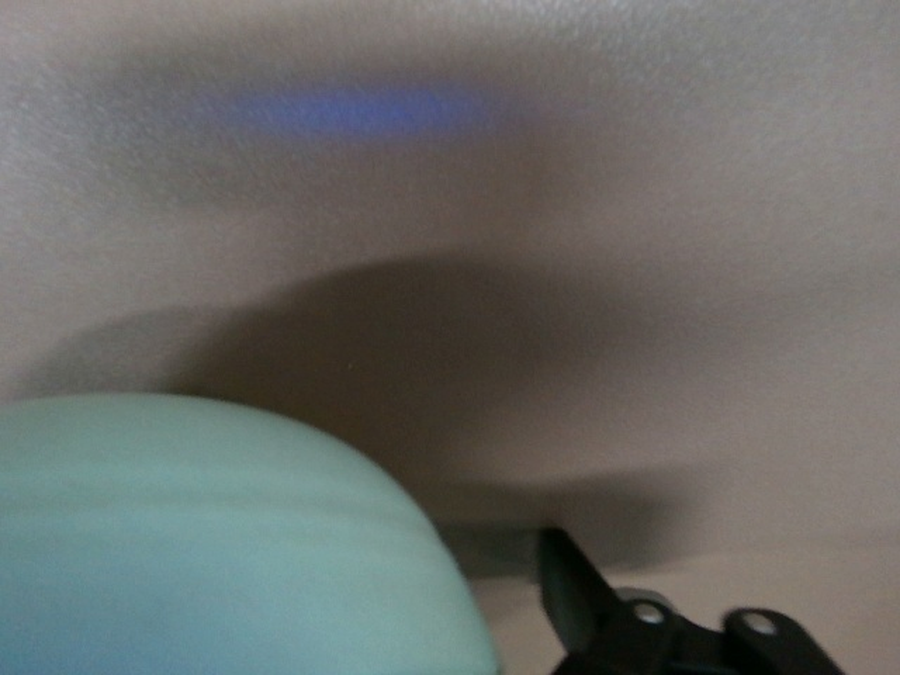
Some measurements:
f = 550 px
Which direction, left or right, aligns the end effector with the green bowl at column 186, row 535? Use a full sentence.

For alignment with the green bowl at column 186, row 535, the direction of travel is left.

